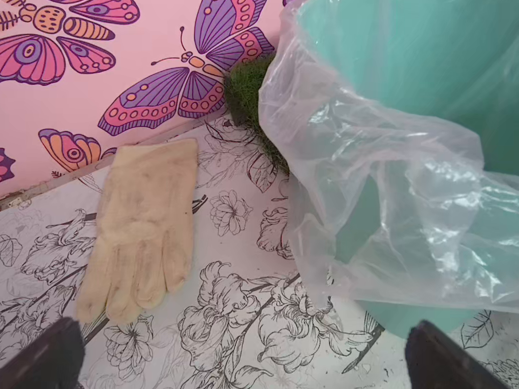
Question: How long is the glove, as best you can tell? Answer in millimetres. Return JSON.
Answer: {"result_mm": 243}

Question: How far into the scene is the teal bin, counting from the camera? Answer in millimetres. Return JSON.
Answer: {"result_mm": 320}

Question: I want to know how far the glove is from the camera. Answer in millimetres. Return JSON.
Answer: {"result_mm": 409}

